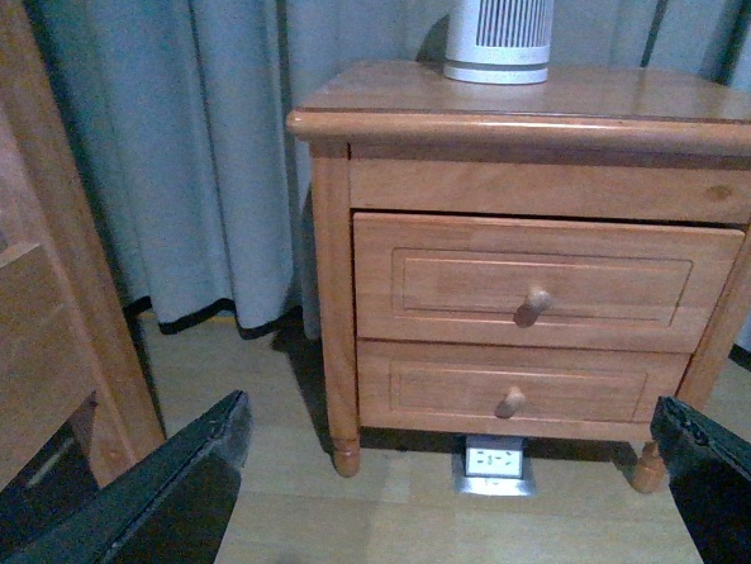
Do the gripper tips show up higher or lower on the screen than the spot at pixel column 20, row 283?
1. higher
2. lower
2. lower
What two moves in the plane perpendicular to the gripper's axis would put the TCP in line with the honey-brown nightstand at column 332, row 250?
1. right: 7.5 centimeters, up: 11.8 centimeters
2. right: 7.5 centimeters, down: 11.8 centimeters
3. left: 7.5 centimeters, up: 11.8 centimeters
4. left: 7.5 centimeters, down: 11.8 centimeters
4. left: 7.5 centimeters, down: 11.8 centimeters
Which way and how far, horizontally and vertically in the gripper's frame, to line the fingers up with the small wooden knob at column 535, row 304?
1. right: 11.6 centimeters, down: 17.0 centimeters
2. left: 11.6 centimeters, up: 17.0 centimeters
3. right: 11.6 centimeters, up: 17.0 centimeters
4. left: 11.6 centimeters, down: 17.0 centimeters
1. right: 11.6 centimeters, down: 17.0 centimeters
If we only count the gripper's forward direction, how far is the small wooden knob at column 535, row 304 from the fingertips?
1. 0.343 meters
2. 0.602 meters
1. 0.343 meters
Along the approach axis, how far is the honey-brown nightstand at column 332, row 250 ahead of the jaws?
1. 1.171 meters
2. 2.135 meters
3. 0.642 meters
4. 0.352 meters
4. 0.352 meters
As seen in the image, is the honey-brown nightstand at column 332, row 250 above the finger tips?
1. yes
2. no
1. yes
